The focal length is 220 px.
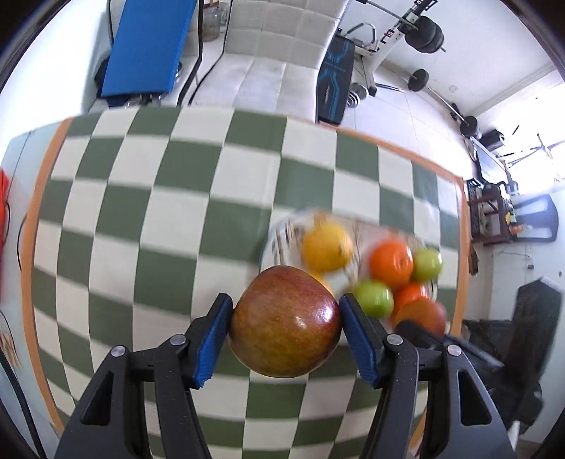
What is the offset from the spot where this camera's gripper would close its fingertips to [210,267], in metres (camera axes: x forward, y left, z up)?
(0.111, 0.086, 0.003)

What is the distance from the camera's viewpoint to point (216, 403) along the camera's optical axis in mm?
219

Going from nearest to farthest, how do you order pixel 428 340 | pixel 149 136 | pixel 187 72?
pixel 428 340 < pixel 149 136 < pixel 187 72

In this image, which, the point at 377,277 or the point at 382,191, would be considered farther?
the point at 382,191

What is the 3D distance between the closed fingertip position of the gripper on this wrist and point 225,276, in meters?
0.133

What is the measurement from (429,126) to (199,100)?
6.284ft

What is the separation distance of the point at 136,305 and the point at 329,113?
122.5 cm

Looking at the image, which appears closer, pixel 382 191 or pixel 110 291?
pixel 110 291

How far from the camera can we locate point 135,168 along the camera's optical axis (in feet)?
0.751

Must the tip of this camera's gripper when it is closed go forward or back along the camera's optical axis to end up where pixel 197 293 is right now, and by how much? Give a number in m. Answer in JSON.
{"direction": "forward", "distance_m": 0.104}

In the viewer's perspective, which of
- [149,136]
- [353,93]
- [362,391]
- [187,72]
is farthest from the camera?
[353,93]

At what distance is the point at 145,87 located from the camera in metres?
0.468

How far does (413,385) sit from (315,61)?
37.37 inches

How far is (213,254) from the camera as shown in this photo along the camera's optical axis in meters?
0.244

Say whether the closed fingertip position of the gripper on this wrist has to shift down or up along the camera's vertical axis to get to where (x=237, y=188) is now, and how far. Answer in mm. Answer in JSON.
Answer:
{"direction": "up", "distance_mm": 98}

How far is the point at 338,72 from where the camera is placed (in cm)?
102.7

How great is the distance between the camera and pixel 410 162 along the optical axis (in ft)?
1.097

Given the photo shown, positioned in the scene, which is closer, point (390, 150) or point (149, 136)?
point (149, 136)

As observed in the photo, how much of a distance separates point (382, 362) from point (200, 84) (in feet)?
2.725

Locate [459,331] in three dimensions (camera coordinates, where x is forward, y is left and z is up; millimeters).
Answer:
(326, -384, -200)

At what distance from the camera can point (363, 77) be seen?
1.322m

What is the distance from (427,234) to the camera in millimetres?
325

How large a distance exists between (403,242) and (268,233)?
194 millimetres

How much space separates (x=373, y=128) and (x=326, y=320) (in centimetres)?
150.7

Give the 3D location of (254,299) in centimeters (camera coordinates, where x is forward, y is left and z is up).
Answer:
(10.0, 1.4, -2.8)

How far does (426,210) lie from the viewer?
330 mm

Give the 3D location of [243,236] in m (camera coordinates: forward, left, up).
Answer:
(0.254, 0.048, 0.004)
